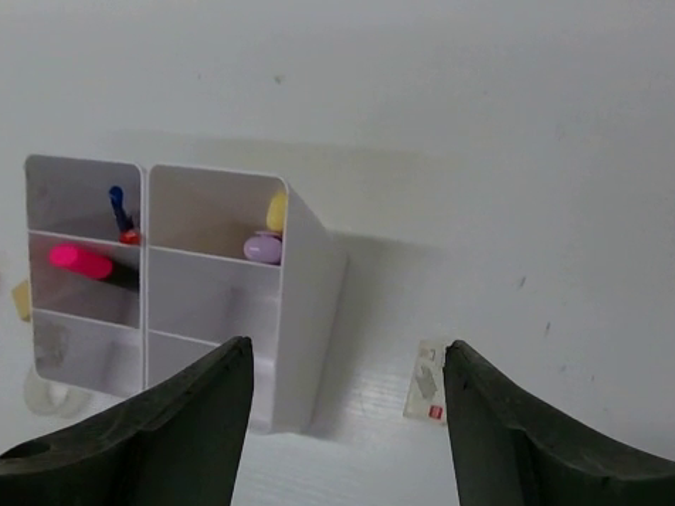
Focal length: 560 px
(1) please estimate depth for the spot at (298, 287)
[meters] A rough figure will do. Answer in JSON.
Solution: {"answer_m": 0.34}
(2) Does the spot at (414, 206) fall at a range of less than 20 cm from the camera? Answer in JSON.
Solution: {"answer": false}
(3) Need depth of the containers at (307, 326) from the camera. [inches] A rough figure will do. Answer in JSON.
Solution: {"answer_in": 14}
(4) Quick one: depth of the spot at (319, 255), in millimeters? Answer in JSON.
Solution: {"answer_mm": 375}
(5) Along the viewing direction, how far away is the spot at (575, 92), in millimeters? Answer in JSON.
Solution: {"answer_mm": 419}
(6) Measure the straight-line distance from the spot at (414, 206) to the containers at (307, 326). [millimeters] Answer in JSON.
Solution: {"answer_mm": 132}
